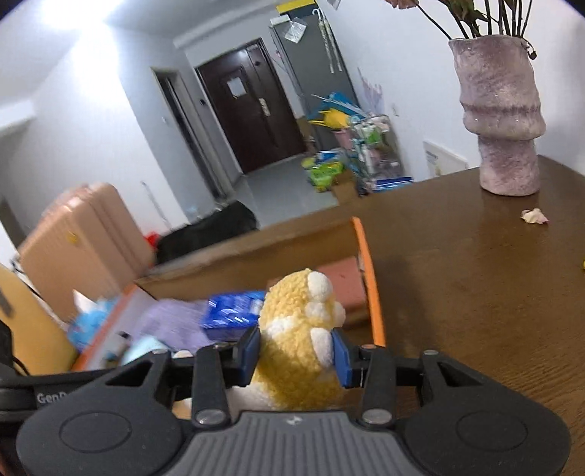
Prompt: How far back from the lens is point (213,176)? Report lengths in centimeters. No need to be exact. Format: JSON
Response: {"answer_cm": 364}

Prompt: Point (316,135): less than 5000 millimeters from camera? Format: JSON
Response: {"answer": true}

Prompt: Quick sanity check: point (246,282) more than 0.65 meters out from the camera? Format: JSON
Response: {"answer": false}

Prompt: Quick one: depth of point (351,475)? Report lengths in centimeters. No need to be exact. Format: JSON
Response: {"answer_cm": 4}

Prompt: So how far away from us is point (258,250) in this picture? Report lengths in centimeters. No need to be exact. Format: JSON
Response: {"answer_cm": 31}

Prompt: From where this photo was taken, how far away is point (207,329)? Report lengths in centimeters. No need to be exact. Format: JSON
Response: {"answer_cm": 28}

